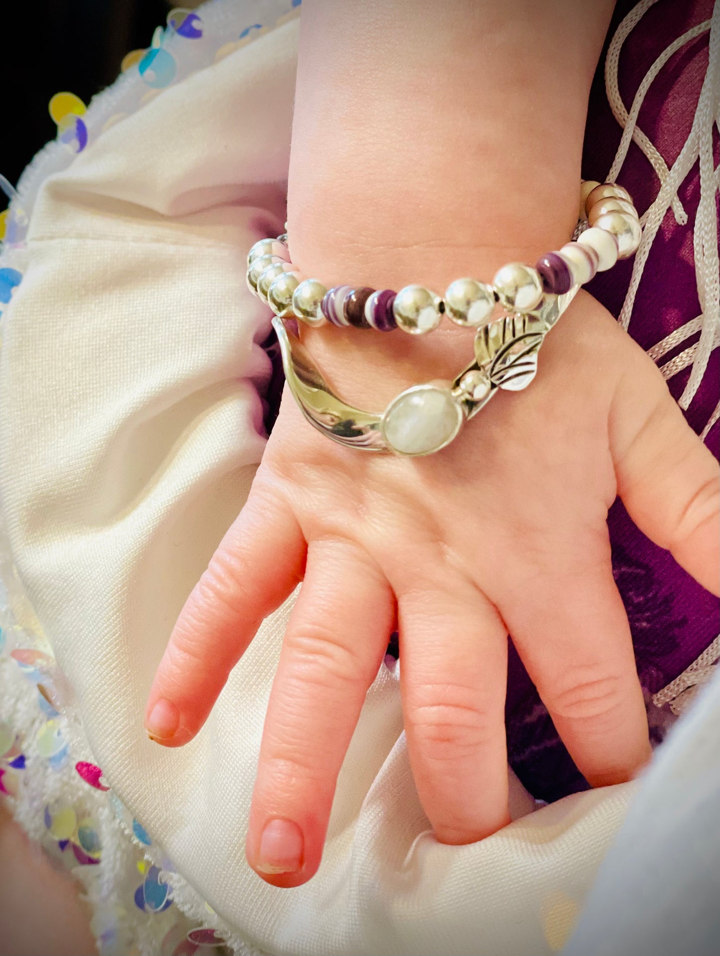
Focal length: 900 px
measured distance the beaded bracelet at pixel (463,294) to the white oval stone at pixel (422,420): 1.6 cm
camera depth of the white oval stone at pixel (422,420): 11.2 cm
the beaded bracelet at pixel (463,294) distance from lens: 10.9 cm
